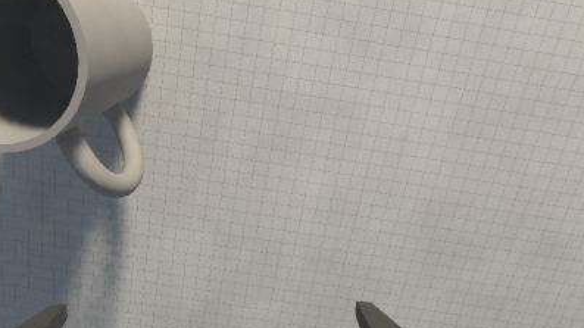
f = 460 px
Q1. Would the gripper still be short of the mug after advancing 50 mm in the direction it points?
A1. Yes

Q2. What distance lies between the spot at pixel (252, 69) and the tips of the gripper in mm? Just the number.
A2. 160

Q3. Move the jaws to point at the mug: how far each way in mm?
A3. left: 102, up: 61

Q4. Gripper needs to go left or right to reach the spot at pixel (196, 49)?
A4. left

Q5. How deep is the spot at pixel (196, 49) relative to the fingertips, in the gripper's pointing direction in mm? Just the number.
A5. 150

